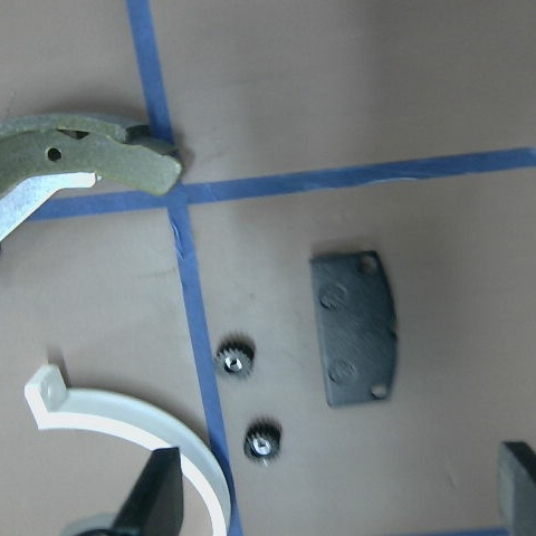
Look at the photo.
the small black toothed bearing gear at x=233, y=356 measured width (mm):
20
